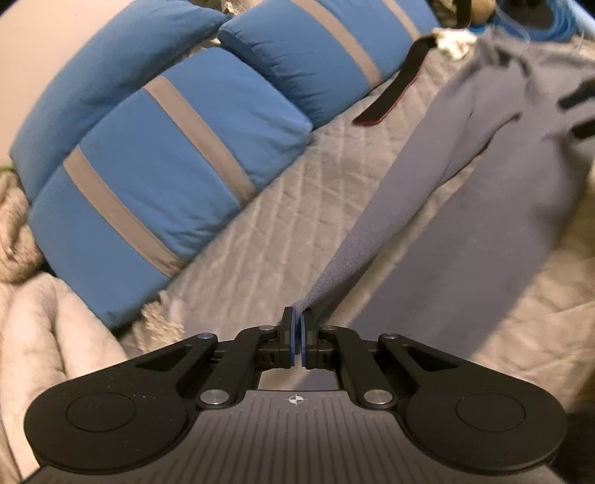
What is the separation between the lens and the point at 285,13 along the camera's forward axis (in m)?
0.431

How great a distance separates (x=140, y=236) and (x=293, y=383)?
1.159ft

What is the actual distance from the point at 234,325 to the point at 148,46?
58.9 cm

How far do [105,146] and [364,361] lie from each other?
524 millimetres

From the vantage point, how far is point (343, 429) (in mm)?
50

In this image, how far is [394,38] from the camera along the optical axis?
49.8 cm

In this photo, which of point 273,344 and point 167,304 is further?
point 167,304

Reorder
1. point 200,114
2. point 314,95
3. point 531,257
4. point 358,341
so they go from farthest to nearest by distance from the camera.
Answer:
point 314,95 → point 200,114 → point 531,257 → point 358,341

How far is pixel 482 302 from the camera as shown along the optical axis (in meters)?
0.212

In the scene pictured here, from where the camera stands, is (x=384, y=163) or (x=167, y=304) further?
(x=167, y=304)

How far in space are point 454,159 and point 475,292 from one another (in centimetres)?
17.6

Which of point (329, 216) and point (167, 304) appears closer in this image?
point (329, 216)

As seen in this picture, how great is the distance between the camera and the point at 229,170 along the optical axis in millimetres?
479

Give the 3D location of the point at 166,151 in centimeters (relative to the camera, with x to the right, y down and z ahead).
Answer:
(-22.4, -17.4, 42.7)

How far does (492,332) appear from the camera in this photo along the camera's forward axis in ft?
0.635

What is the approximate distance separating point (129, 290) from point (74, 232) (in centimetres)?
15.2

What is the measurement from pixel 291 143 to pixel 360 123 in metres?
0.141

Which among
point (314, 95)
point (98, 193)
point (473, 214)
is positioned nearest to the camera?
point (473, 214)

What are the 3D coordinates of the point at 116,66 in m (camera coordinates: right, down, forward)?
(-0.380, -0.393, 0.398)

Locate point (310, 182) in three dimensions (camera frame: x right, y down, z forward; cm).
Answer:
(2.7, -11.9, 46.8)

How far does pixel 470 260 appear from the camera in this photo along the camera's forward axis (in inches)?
9.24

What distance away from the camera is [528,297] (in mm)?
187

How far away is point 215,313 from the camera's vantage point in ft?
1.342
